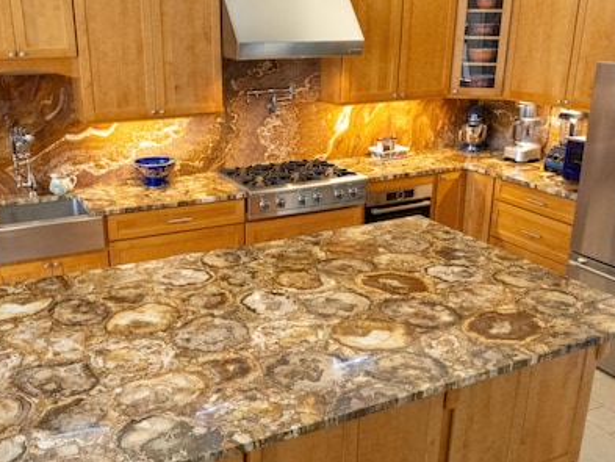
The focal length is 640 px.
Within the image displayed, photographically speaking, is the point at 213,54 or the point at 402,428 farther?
the point at 213,54

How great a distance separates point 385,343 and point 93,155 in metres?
2.83

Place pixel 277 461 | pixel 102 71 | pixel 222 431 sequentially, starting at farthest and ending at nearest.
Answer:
pixel 102 71, pixel 277 461, pixel 222 431

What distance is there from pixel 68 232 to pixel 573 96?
3.40 meters

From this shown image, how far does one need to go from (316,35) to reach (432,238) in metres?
1.74

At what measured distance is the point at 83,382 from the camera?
75.2 inches

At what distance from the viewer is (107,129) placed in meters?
4.27

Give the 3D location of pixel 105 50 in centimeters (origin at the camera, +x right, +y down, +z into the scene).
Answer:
(-122, -109, 382)

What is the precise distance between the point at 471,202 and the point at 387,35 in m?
1.41

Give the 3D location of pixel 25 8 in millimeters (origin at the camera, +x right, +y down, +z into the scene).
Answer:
(-1588, -1252, 3544)

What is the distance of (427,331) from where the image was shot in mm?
2298

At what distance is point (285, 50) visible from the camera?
13.7ft

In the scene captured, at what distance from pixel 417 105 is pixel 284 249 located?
2768mm

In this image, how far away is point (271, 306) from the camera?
8.09ft

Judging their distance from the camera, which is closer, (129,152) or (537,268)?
(537,268)

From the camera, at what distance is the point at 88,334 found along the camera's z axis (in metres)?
2.20

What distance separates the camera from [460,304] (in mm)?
2512

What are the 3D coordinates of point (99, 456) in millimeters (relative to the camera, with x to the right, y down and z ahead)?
(-530, 574, 1589)

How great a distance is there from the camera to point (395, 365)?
2061 mm

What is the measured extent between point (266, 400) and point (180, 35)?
9.33 feet

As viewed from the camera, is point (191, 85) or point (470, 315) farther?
point (191, 85)

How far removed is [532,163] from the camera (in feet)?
16.3

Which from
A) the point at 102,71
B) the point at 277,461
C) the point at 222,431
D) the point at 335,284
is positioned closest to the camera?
the point at 222,431
